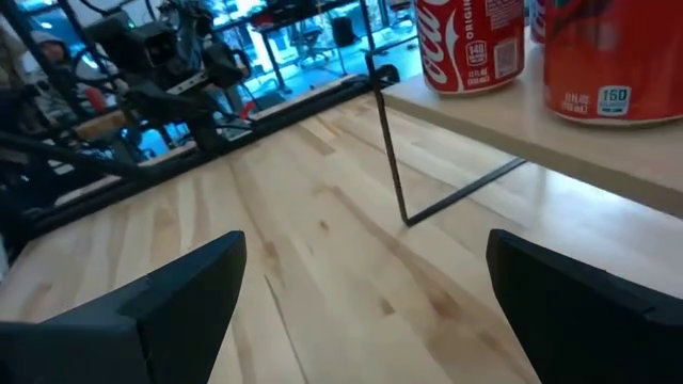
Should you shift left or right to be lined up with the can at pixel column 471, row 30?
I'd say right.
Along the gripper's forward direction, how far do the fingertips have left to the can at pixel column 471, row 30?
Close to 0.129 metres.
